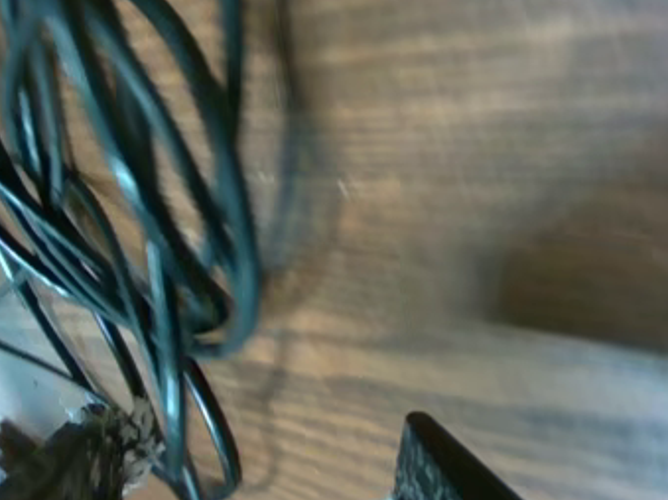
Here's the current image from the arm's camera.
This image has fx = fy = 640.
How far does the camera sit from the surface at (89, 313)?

Around 234 mm.

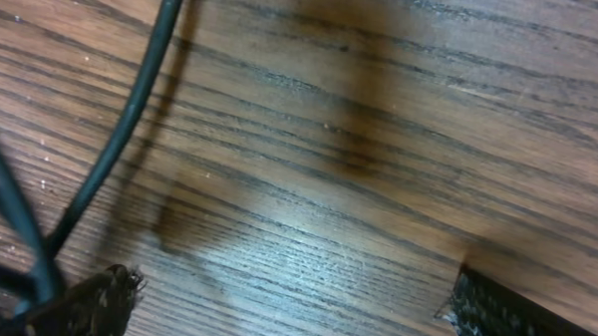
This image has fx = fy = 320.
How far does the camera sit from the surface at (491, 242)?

Around 91 mm.

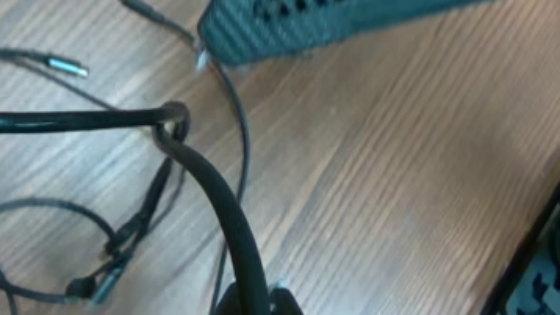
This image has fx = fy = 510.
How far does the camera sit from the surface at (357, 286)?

Around 441 mm.

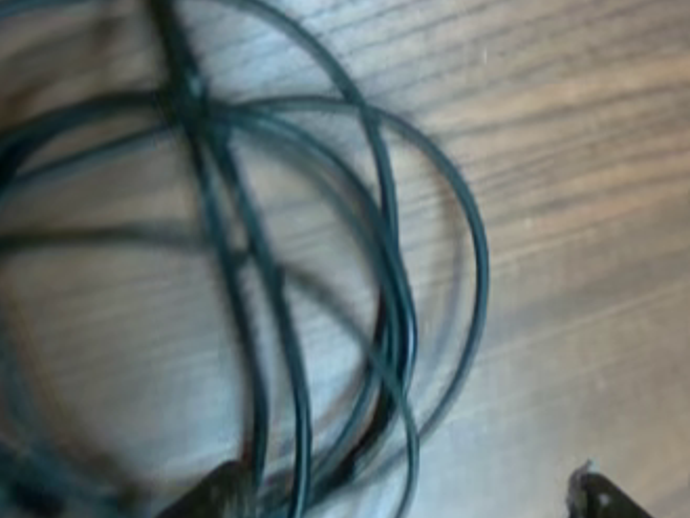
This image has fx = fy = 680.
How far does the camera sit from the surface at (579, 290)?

Around 237 mm.

